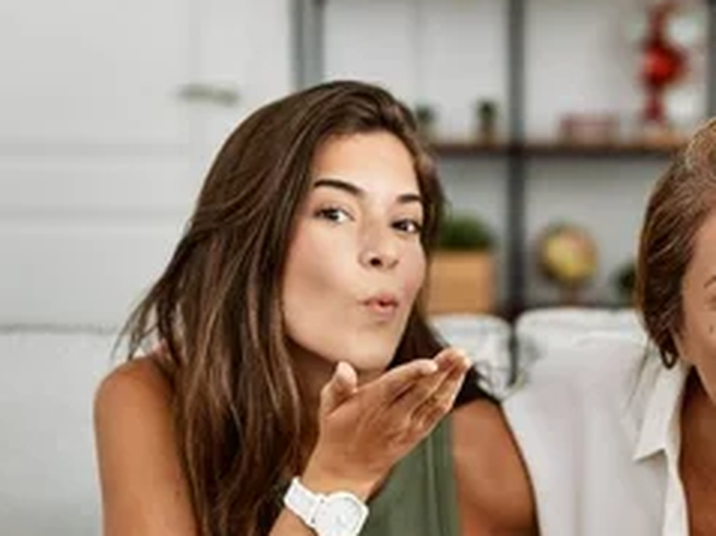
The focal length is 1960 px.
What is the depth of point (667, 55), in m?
4.56
